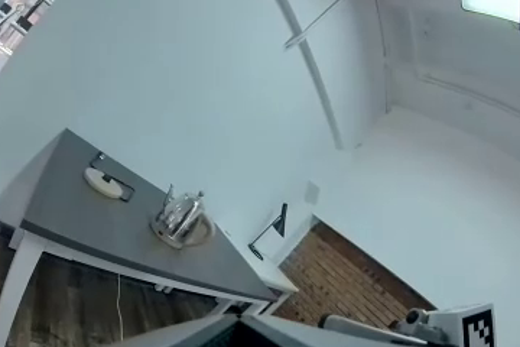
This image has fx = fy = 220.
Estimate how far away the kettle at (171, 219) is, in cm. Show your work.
Real size ≈ 19.7 cm
Opposite edges: (152, 226), (204, 208)
Apparent size = √((204 - 152)² + (226 - 208)²) = 55 px
Depth = focal length · real size / apparent size = 220 · 19.7 / 55 = 78.8 cm
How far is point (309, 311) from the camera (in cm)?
188.7
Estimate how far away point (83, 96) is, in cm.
83.3
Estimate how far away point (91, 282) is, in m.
1.195
